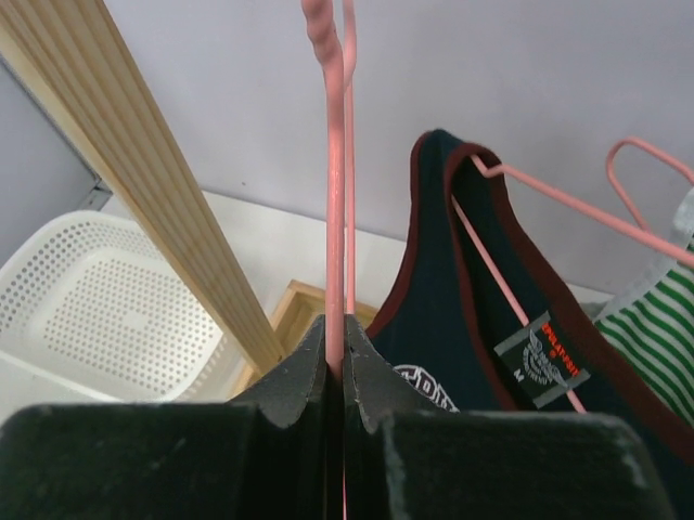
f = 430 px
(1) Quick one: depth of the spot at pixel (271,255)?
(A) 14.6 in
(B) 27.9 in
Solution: B
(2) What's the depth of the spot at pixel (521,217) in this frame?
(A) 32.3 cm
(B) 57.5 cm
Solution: B
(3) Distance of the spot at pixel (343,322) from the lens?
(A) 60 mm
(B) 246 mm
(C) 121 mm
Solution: C
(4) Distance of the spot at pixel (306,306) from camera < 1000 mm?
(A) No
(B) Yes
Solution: B
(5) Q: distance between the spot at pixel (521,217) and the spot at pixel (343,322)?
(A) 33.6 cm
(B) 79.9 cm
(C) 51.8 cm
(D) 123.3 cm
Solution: C
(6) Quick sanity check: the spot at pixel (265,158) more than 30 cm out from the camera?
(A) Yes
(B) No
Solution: A
